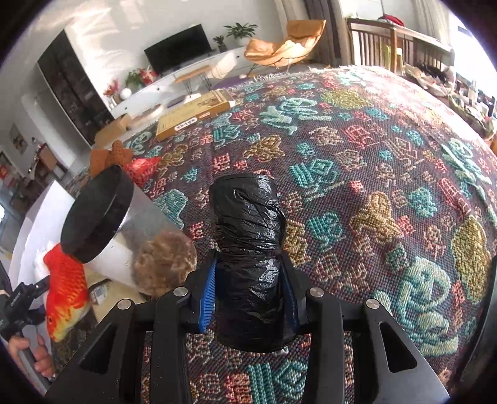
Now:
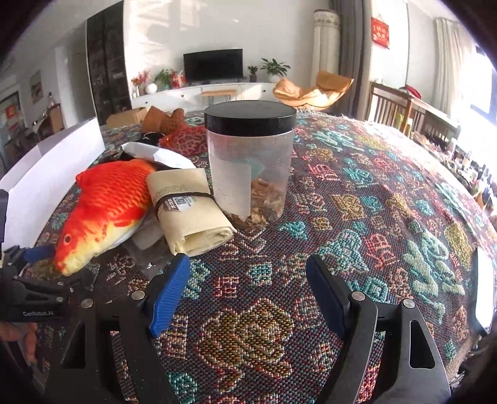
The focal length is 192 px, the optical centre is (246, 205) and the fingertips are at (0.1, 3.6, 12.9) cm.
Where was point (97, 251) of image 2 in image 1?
[70, 326]
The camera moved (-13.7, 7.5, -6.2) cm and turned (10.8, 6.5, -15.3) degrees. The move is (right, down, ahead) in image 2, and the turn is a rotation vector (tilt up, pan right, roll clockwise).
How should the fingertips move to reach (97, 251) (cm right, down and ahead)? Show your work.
In image 1: (70, 326)
Lens distortion: too large to triangulate
Depth ≈ 13.8 cm
Right of the camera ≈ -14.0 cm
Down from the camera ≈ 4.3 cm
From the fingertips = (right, down, depth) − fingertips = (-14.0, 4.3, 13.8) − (0.1, 3.6, 12.9) = (-14.1, 0.7, 0.9) cm
Would the fingertips close on that exact spot? no
